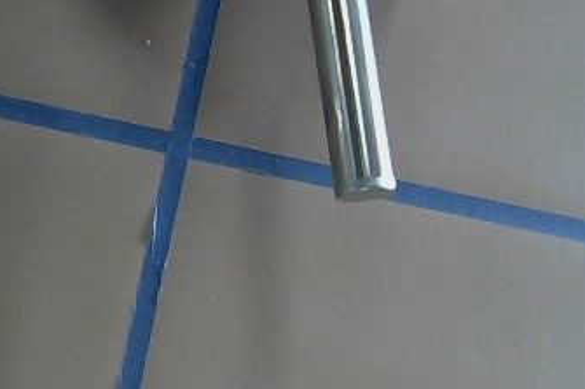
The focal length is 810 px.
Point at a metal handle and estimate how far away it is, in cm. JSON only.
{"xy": [353, 116], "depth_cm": 24.9}
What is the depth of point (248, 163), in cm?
35.8
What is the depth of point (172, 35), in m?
0.355
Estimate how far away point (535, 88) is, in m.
0.370
